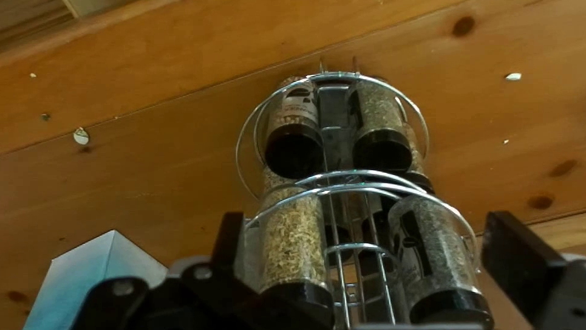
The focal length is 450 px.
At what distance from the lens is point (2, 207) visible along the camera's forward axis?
1.647 feet

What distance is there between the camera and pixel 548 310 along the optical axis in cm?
9.3

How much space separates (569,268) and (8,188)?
1.737 ft

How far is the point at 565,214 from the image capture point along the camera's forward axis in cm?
54.3

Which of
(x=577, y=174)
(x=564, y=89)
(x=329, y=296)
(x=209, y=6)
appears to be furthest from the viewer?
(x=577, y=174)

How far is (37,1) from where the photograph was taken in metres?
0.78

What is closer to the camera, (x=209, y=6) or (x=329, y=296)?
(x=329, y=296)

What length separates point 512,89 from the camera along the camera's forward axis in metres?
0.42

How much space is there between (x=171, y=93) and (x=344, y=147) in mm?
173

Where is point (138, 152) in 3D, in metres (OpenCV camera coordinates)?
(-0.159, -0.013, 0.454)

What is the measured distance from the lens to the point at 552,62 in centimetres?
40.5

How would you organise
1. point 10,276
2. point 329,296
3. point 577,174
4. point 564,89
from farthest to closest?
point 10,276
point 577,174
point 564,89
point 329,296

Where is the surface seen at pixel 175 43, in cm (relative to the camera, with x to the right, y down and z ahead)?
(-10.1, -10.4, 37.9)

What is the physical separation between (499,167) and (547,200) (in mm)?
91

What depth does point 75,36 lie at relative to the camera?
372 mm

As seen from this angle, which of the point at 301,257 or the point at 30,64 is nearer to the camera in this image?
the point at 301,257

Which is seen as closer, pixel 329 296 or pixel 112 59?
pixel 329 296

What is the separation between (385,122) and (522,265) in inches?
8.00

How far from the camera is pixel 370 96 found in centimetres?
35.6

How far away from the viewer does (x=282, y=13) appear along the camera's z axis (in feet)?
1.20

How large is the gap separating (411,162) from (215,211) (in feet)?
0.86

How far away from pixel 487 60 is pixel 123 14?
0.32 m

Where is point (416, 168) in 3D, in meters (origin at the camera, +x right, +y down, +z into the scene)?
(0.094, 0.003, 0.344)
